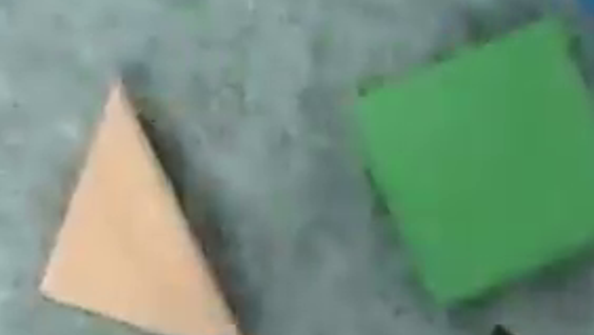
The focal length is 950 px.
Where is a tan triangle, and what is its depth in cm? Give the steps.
Position in the image: (129, 247)
Opposite edges: (41, 287), (183, 218)
Size in the image = sqrt((183 - 41)**2 + (287 - 218)**2) = 158 px
True size ~ 2.4 cm
Distance = focal length * true size / size in the image = 950 * 2.4 / 158 = 14.4 cm
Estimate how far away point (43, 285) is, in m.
0.143
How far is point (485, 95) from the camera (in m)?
0.148
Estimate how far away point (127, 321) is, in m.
0.144
